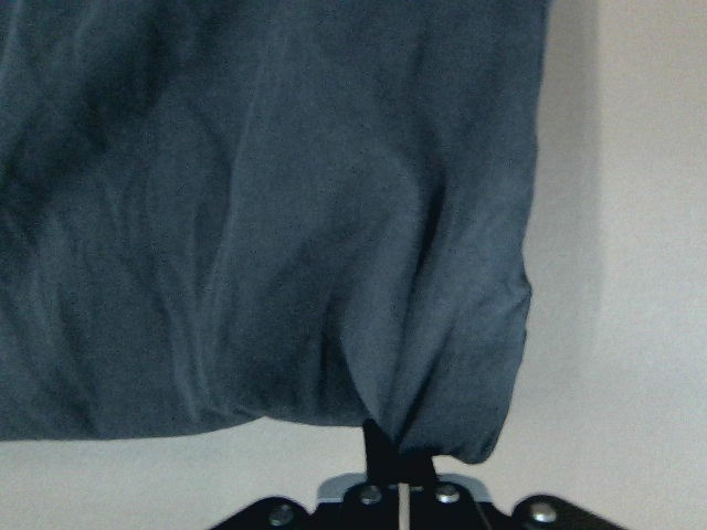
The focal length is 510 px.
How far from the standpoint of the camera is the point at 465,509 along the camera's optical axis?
11.1cm

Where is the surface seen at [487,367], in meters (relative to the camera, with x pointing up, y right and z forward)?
(-0.031, 0.039, 0.151)

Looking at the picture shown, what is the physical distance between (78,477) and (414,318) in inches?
7.43

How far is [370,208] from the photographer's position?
178mm

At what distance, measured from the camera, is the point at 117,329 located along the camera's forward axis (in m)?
0.207

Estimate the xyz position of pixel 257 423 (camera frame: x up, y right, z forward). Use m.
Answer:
(-0.069, -0.042, 0.220)

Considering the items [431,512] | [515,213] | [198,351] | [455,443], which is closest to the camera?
[431,512]

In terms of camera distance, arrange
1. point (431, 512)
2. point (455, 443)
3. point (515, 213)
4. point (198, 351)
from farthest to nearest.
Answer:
1. point (198, 351)
2. point (515, 213)
3. point (455, 443)
4. point (431, 512)

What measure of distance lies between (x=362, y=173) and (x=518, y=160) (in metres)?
0.053

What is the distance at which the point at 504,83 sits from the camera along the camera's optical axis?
0.576 ft

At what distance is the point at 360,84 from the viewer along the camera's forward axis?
188 mm

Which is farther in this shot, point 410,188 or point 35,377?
point 35,377

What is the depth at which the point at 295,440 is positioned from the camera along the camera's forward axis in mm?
217

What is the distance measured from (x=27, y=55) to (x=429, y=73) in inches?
6.21

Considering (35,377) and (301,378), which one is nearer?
(301,378)

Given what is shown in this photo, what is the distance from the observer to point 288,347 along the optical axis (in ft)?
0.607

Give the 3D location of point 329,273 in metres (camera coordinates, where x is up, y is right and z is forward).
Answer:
(-0.004, -0.009, 0.182)

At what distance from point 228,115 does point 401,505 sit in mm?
151

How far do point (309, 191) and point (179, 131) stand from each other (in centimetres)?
6.2

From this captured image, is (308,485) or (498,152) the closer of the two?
(498,152)

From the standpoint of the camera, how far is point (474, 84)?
0.178 metres

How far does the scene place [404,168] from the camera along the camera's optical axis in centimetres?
17.7

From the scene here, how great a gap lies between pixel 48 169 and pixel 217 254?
0.082 metres
